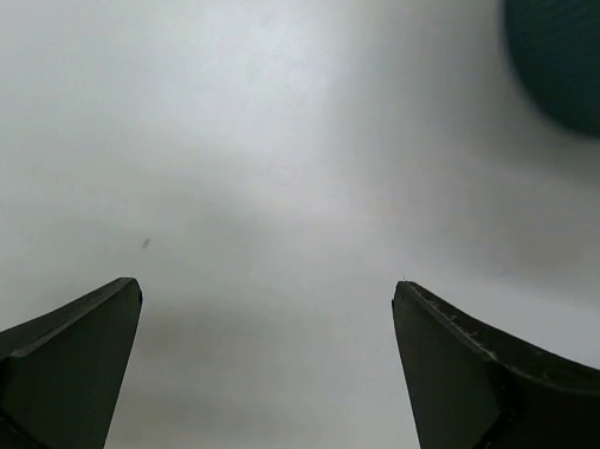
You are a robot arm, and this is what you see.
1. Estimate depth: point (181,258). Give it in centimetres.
~27.2 centimetres
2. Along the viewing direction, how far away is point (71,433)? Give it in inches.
~3.9 inches
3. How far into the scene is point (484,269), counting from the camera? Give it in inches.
~12.3 inches
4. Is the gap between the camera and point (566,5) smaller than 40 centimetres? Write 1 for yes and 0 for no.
1
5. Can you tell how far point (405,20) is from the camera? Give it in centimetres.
~28.7 centimetres
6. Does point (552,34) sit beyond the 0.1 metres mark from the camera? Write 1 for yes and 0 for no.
1
